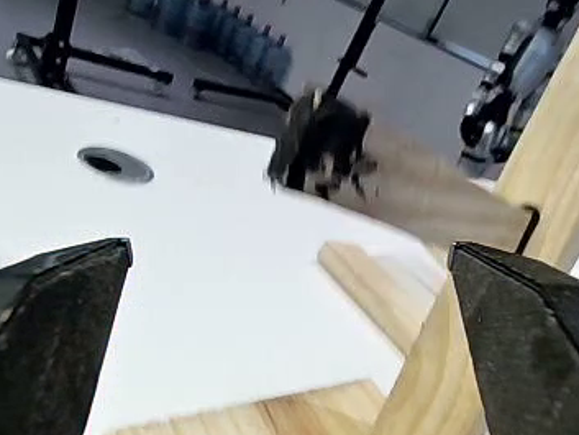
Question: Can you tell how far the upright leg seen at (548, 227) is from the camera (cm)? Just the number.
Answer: 19.8

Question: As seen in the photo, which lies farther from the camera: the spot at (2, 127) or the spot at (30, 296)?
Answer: spot at (2, 127)

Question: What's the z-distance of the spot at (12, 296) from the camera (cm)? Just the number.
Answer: 6.6

